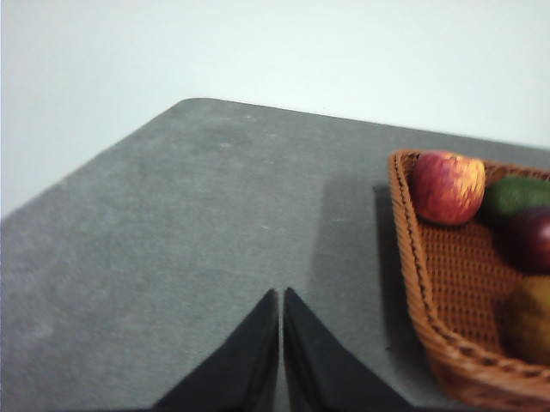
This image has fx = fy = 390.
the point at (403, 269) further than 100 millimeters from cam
yes

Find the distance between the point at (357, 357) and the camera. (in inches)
roughly 10.2 inches

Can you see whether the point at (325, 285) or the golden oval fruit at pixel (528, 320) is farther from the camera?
the point at (325, 285)

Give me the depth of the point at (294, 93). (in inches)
roughly 27.4 inches

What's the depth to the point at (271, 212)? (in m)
roughly 0.403 meters

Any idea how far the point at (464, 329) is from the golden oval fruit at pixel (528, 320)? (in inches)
roughly 1.8 inches

